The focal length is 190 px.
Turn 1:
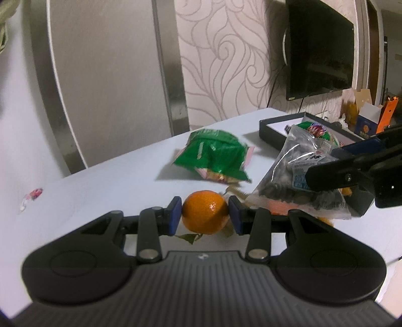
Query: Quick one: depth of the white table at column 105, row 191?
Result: about 30.7 cm
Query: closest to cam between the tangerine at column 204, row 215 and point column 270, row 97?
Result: the tangerine at column 204, row 215
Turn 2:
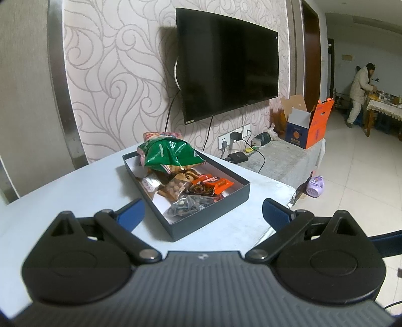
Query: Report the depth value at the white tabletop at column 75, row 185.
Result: about 42.0 cm
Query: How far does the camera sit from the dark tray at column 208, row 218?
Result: about 30.1 cm
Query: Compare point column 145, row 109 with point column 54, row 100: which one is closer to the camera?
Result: point column 54, row 100
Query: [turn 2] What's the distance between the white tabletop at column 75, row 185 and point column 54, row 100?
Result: about 29.6 cm
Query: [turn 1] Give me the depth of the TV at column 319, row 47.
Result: about 67.6 cm
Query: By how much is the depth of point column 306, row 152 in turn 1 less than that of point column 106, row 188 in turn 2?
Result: 27.6 cm
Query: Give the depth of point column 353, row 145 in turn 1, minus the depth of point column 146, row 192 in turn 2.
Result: -24.3 cm
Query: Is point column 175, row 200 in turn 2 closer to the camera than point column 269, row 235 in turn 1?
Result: no
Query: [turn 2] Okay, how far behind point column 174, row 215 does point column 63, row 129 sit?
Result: about 18.2 cm
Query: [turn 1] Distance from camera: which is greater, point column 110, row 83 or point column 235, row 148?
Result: point column 110, row 83
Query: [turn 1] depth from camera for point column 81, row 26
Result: about 29.6 cm
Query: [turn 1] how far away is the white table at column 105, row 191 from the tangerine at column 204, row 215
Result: about 25.0 cm
